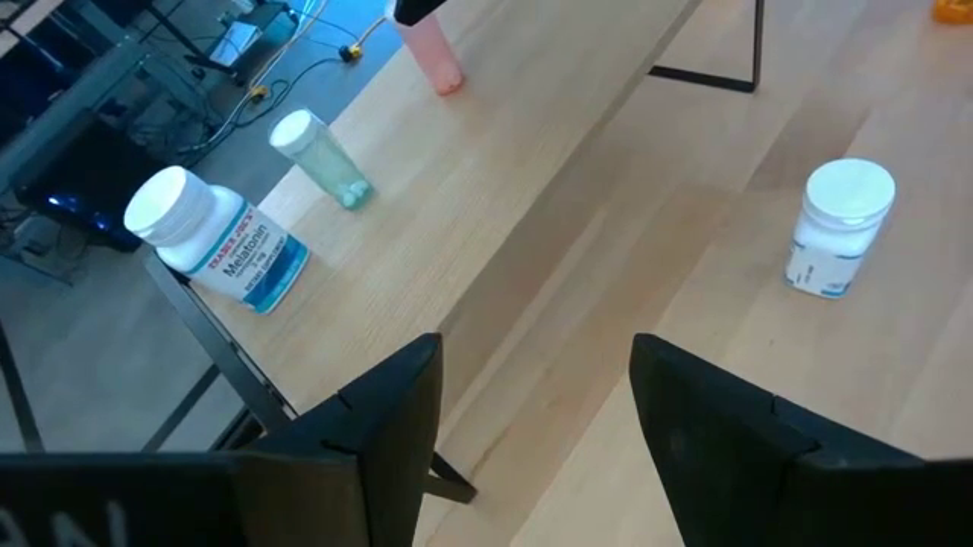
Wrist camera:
Question: To grab the pink-red bottle near <423, 37> from the side while staying clear of the white bottle near <215, 237>, approach from its right or left side, camera's view?
Answer: right

Question: If we want the white bottle near <215, 237> and the pink-red bottle near <423, 37> less likely to touch, which way should the white bottle near <215, 237> be nudged sideways in the picture, right or left?
Answer: left

